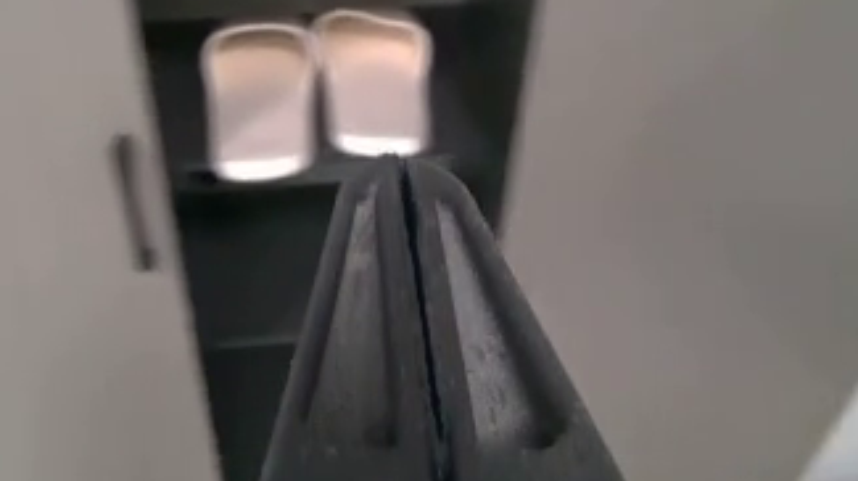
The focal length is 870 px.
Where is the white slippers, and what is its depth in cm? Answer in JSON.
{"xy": [376, 85], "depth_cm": 49.3}
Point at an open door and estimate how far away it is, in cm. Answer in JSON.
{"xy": [759, 212], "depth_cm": 39.3}
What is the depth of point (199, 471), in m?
0.602
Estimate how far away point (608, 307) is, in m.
0.470
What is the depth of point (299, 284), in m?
0.645
